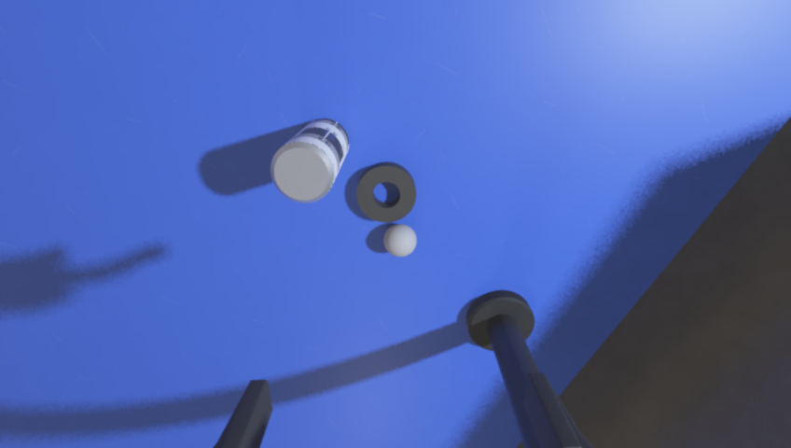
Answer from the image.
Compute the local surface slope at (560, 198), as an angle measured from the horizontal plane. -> 0°
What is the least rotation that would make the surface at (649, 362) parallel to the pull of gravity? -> 0°
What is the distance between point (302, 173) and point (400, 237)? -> 16.6 centimeters
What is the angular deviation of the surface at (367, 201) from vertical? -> 90°
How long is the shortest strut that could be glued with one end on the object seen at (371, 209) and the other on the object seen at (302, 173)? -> 2.9 centimeters
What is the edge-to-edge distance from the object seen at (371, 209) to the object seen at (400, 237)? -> 0.5 centimeters
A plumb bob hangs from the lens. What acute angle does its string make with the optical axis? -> 24°
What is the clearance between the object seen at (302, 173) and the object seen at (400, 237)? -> 9.7 centimeters
